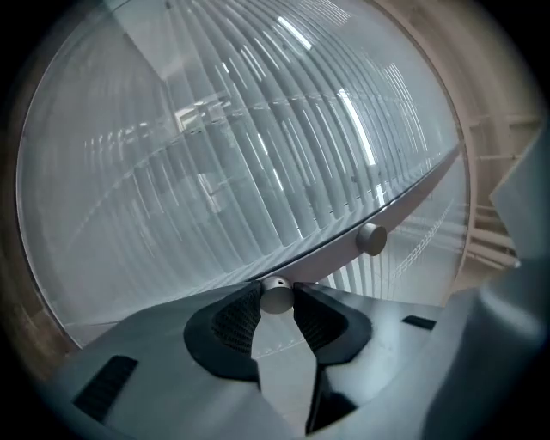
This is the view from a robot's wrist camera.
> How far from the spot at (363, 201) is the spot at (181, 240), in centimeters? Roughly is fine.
About 20 centimeters, straight-line.
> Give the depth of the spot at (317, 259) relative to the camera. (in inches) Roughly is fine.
I'd say 4 inches.
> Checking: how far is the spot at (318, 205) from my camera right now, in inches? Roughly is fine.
Around 5 inches.
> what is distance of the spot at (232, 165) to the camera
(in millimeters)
About 118 millimeters from the camera.
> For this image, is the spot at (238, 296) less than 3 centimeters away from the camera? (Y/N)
N
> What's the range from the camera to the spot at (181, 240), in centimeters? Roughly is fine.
About 11 centimeters from the camera.
